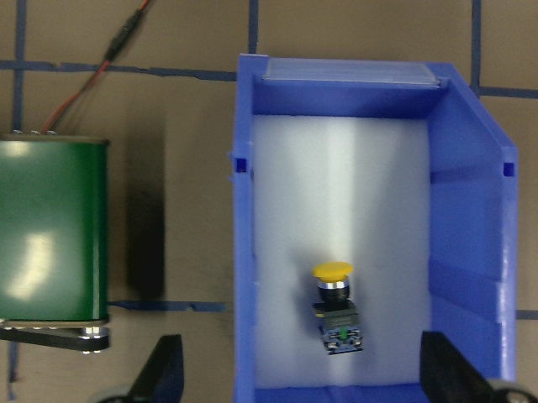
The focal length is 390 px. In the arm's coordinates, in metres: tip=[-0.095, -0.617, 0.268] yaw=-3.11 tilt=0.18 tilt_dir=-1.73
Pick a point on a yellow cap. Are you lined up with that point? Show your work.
Yellow cap: pixel (331, 272)
Where the gripper would land: (275, 272)
Gap right in the image ~ 0.055 m
Gap up in the image ~ 0.001 m
Image right, in the arm's axes = (cos(yaw), sin(yaw)) = (cos(-3.11), sin(-3.11)) = (-1.000, -0.032)
Image up, in the arm's axes = (-sin(yaw), cos(yaw)) = (0.032, -1.000)
Move = gap right * image right + gap up * image up = 0.055 * (-1.000, -0.032) + 0.001 * (0.032, -1.000) = (-0.055, -0.003) m
New position = tip + move = (-0.095, -0.617) + (-0.055, -0.003) = (-0.150, -0.620) m
Length of the move = sqrt((-0.055)**2 + (-0.003)**2) = 0.055 m
Lined up (within 0.02 m)? 0.055 >= 0.02, so no
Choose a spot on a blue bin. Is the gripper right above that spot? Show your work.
Blue bin: pixel (473, 157)
Where the gripper would land: (275, 272)
Gap right in the image ~ 0.174 m
Gap up in the image ~ 0.105 m
Image right, in the arm's axes = (cos(yaw), sin(yaw)) = (cos(-3.11), sin(-3.11)) = (-1.000, -0.032)
Image up, in the arm's axes = (-sin(yaw), cos(yaw)) = (0.032, -1.000)
Move = gap right * image right + gap up * image up = 0.174 * (-1.000, -0.032) + 0.105 * (0.032, -1.000) = (-0.171, -0.111) m
New position = tip + move = (-0.095, -0.617) + (-0.171, -0.111) = (-0.266, -0.728) m
Length of the move = sqrt((-0.171)**2 + (-0.111)**2) = 0.204 m
Lined up (within 0.02 m)? 0.204 >= 0.02, so no
